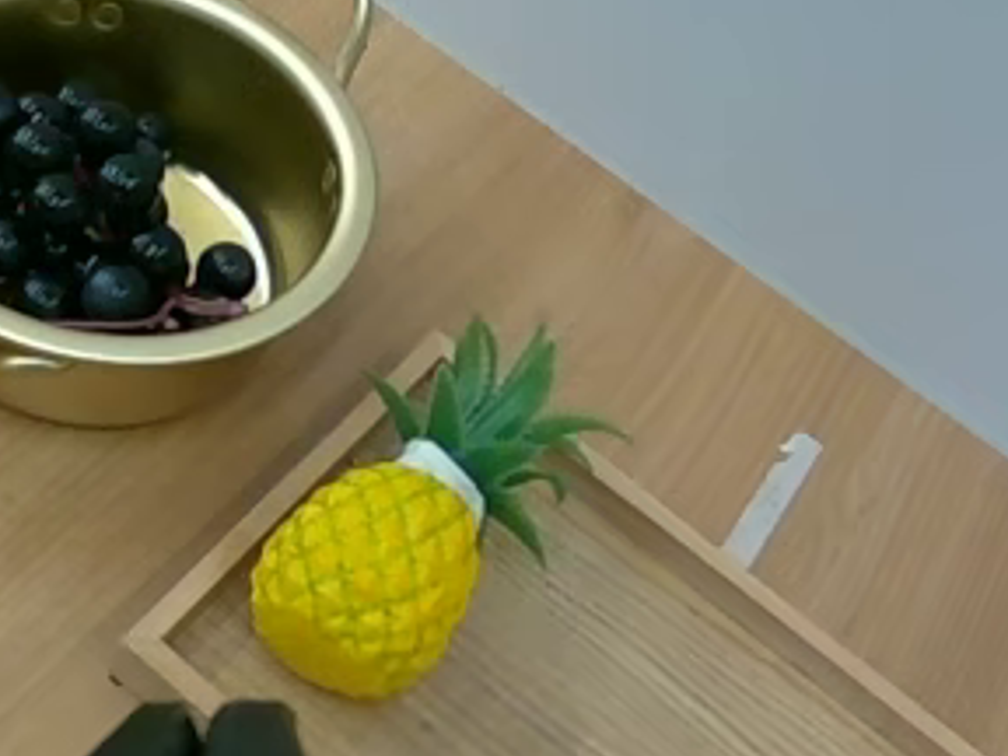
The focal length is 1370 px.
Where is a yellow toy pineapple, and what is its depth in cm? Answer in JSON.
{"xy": [365, 579], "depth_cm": 36.3}
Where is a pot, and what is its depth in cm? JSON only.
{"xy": [271, 169], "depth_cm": 48.1}
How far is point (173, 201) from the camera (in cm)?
49.3
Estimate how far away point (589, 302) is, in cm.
53.0
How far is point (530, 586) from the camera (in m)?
0.441
